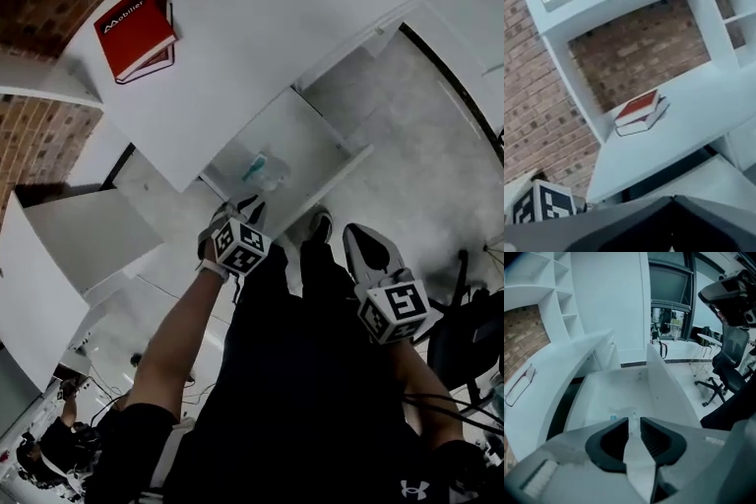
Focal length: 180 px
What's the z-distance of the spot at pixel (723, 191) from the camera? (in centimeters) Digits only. 45.1
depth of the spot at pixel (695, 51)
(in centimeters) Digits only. 93.6
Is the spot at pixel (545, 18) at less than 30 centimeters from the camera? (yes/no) No.
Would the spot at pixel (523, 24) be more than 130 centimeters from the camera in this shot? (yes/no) No.
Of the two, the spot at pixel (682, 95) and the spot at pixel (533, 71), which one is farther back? spot at pixel (533, 71)
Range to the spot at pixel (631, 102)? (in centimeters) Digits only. 84.3
